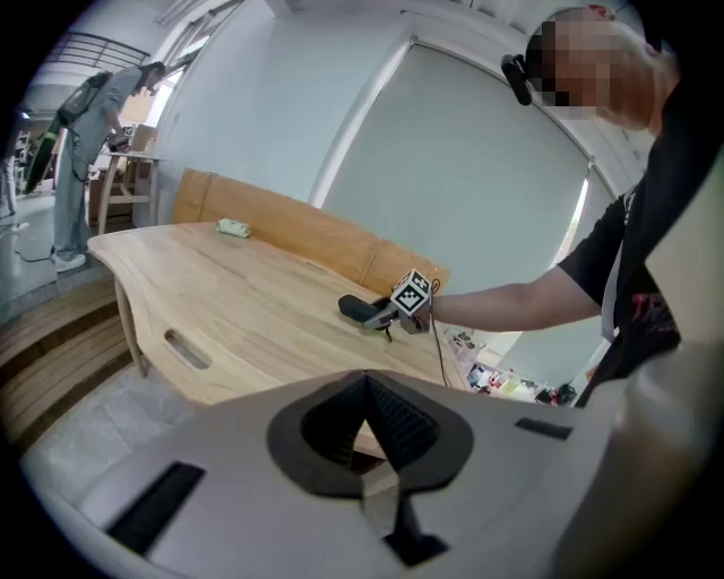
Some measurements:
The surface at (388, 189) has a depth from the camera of 92 cm.
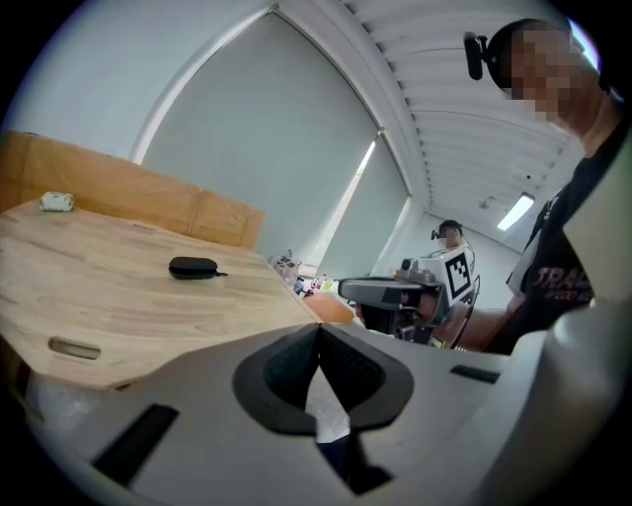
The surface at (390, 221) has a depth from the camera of 263 cm.
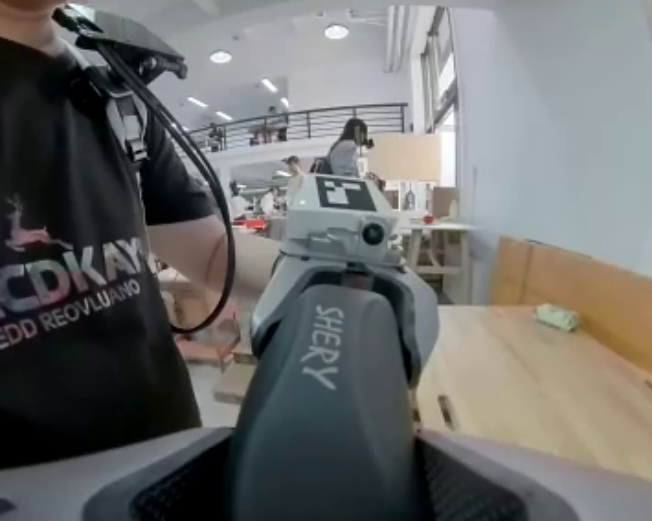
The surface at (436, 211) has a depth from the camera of 293 cm.
